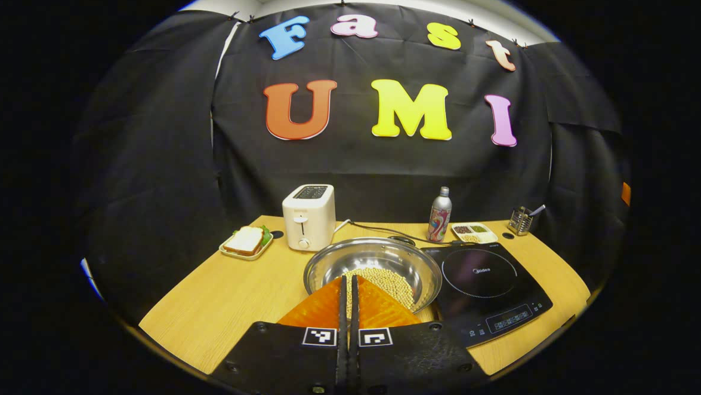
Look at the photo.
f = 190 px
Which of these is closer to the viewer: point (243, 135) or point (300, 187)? Point (300, 187).
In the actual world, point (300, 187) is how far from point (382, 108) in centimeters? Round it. 45 cm.
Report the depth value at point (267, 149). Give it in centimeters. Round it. 72 cm.
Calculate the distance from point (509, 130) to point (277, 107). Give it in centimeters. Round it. 104 cm.
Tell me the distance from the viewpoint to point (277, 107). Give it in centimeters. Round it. 67 cm.
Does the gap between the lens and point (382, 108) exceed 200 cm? No.
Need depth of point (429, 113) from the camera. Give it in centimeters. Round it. 64 cm.
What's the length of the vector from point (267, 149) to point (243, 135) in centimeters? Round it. 14 cm.
